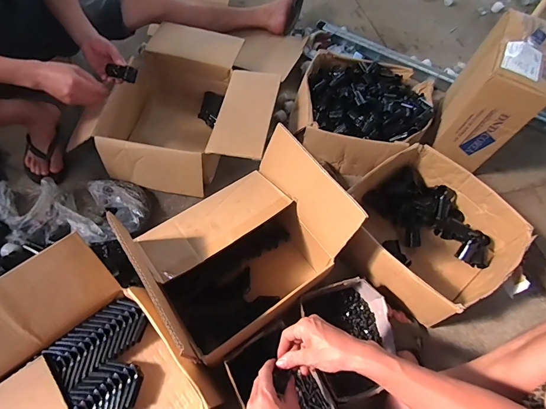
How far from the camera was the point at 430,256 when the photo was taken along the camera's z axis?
820 mm

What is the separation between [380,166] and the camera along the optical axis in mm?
831

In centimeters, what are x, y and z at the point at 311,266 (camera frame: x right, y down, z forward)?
(9.0, 14.6, 79.5)

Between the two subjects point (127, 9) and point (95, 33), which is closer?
point (95, 33)

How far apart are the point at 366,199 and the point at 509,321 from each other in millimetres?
413

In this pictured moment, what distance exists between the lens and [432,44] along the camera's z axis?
4.025 feet

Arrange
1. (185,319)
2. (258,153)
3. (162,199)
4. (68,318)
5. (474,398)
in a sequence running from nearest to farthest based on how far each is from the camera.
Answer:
(474,398) < (68,318) < (185,319) < (258,153) < (162,199)

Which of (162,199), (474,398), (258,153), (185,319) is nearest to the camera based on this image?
(474,398)

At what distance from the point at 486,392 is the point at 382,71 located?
32.99 inches

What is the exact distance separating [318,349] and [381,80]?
777 mm

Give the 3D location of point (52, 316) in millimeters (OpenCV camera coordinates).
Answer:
(-382, 194, 589)

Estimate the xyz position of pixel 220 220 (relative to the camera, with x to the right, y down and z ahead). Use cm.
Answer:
(-10.6, 3.2, 69.2)

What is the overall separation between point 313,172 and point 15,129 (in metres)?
0.87

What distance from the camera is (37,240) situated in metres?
0.80

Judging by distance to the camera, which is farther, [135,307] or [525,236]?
[525,236]

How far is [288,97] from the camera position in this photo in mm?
1051

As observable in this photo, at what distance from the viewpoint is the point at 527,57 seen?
0.73 meters

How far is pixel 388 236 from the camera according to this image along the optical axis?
85.2 centimetres

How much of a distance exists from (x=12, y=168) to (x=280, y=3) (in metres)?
0.94

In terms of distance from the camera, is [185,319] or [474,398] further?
[185,319]

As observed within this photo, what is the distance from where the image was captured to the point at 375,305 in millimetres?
719

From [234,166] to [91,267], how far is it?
0.42 meters

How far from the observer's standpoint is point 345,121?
87.5 centimetres
